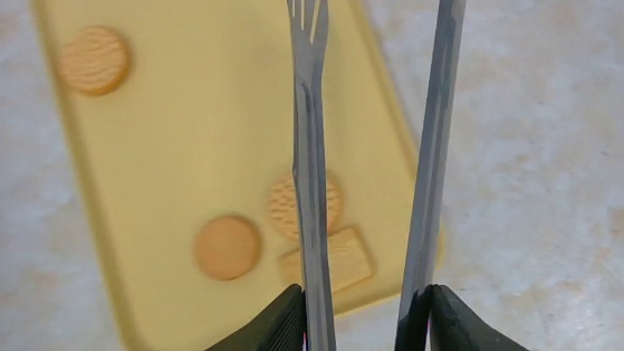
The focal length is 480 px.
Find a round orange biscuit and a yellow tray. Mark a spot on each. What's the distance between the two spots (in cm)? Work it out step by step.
Round orange biscuit: at (94, 55), depth ≈ 33.2 cm
Yellow tray: at (180, 142), depth ≈ 33.3 cm
Gap in the image plane ≈ 8.5 cm
Depth gap = 33.3 - 33.2 = 0.1 cm
Distance = √(gap in the image plane² + depth gap²) = √(8.5² + 0.1²) = 8.5 cm
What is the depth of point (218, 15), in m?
0.342
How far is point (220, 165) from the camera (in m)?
0.330
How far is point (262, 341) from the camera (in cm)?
9.7
